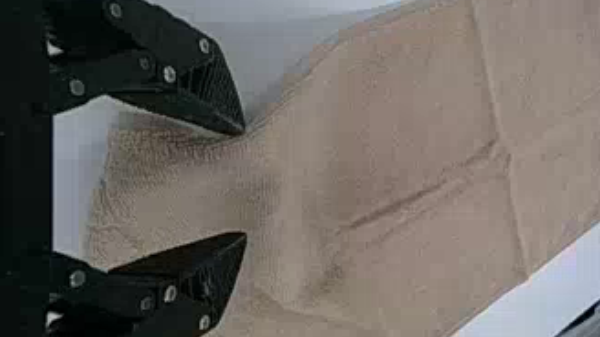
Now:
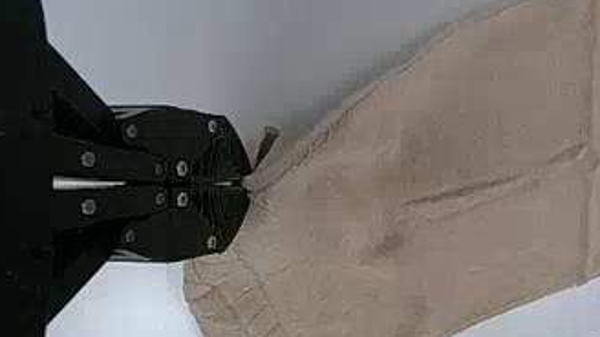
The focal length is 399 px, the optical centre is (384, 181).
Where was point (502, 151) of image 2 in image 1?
[420, 163]
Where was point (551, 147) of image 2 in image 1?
[464, 152]
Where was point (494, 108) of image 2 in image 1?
[403, 124]
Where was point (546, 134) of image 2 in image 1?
[456, 140]
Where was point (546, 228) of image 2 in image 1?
[479, 231]
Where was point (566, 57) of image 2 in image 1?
[457, 66]
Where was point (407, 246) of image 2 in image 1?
[348, 280]
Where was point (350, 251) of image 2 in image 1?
[288, 300]
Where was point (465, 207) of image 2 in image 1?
[398, 227]
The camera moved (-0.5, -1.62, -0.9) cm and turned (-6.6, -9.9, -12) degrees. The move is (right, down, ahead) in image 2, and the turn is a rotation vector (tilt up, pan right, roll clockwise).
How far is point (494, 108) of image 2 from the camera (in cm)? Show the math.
Match in image 1: (403, 124)
Lens distortion: small
With the camera's turn undone = (403, 124) rotated by (6.6, 9.9, 12) degrees = (491, 87)
Shift in y = 87 - 108 = -21 px
Pixels from centre = 87 - 181 = -94 px
Depth = (focal length × move down - pixels from centre × move ahead) / shift = (399 × (-1.62) - (-94) × (-0.9)) / (-21) = (-646.38 - 84.6) / (-21) = -730.98 / (-21) = 34.8 cm
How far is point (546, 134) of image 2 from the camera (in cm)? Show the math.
Match in image 1: (456, 140)
Lens distortion: small
With the camera's turn undone = (456, 140) rotated by (6.6, 9.9, 12) degrees = (544, 114)
Shift in y = 114 - 134 = -20 px
Pixels from centre = 114 - 181 = -67 px
Depth = (focal length × move down - pixels from centre × move ahead) / shift = (399 × (-1.62) - (-67) × (-0.9)) / (-20) = (-646.38 - 60.3) / (-20) = -706.68 / (-20) = 35.3 cm
